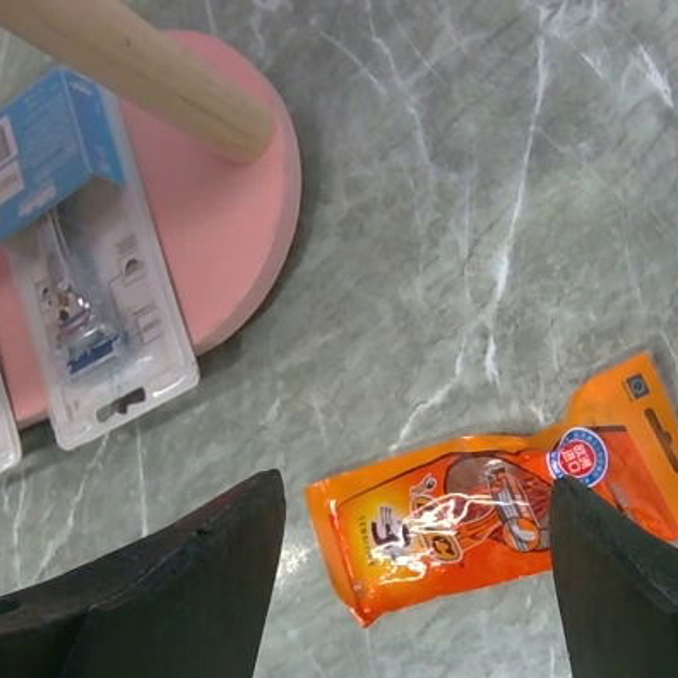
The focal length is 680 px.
Prompt: Someone sees this photo reflected in a mirror. Which half, right or left, should they look at to find the part of the pink board near [226, 218]?
Response: Right.

Prompt: From the middle of the image, which direction, right or left, should a sideways sweep go so that it reaches the border having never met the orange BiC packet near [447, 517]?
Response: Left.

